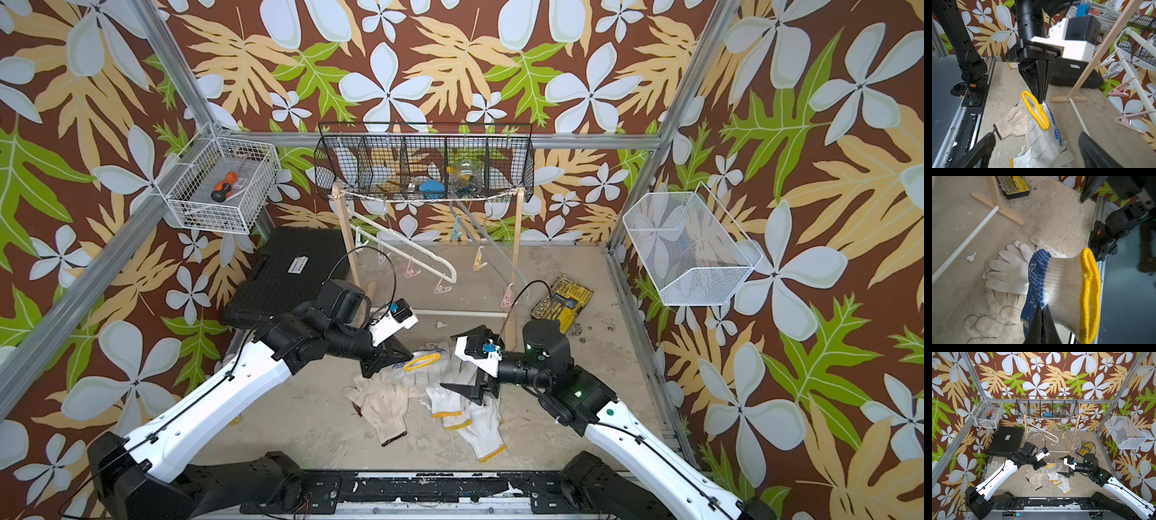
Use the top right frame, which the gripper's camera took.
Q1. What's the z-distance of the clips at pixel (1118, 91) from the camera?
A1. ~10.6 in.

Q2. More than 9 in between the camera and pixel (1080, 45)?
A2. No.

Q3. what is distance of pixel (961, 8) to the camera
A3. ~17.5 in.

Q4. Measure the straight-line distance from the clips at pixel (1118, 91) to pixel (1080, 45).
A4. ~9.1 in.

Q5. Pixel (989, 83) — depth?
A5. ~18.8 in.

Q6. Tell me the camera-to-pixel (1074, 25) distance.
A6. ~4.5 in.

